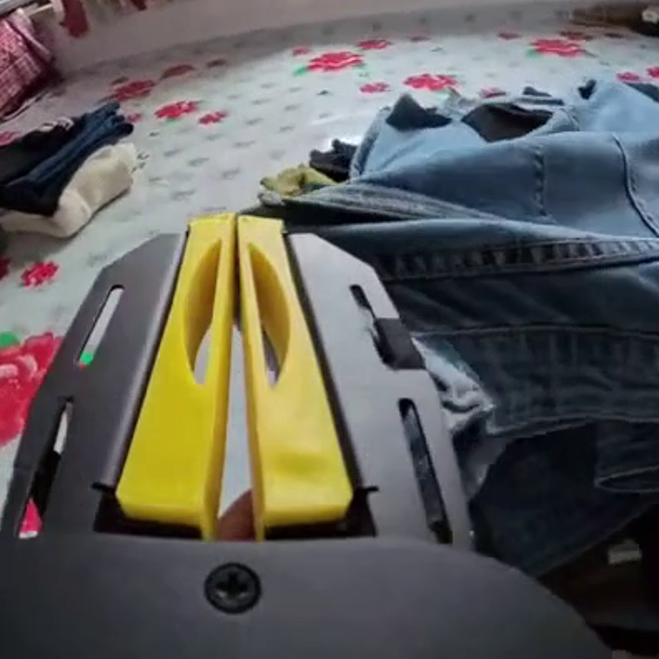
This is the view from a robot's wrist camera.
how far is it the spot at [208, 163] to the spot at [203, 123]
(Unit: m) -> 0.234 meters
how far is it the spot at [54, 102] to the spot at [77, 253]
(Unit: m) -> 1.118 meters
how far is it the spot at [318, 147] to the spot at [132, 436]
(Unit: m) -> 0.932 meters
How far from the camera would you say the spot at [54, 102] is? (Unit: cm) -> 140.2 centimeters
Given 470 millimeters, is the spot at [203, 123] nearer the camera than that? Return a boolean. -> false
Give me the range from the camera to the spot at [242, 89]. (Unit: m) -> 1.209 meters
